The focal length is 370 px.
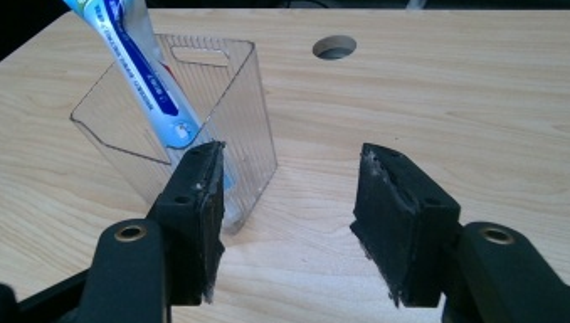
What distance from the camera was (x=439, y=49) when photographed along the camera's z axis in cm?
38.6

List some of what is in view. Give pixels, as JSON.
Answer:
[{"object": "clear plastic box", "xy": [253, 125]}]

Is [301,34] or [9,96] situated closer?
[301,34]

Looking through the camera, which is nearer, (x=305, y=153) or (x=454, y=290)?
(x=454, y=290)

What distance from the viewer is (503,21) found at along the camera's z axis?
39.9 cm

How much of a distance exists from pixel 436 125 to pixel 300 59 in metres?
0.172

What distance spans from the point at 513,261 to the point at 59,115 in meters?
0.495

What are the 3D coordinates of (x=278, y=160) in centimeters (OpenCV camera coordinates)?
(-0.6, -0.1, 32.3)

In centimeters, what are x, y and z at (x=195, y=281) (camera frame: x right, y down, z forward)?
(-1.9, 2.6, 7.8)

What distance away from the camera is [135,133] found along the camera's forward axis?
0.297m

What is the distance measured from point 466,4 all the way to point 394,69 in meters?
1.490

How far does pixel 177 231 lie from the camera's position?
7.4 centimetres

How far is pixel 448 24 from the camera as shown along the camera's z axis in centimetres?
41.3

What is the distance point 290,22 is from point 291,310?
1.207ft

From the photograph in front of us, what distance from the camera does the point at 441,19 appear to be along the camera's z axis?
42.3 cm

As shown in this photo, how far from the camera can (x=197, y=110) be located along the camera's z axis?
0.321m

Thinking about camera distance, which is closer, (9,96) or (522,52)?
(522,52)

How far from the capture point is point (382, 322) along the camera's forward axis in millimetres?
223
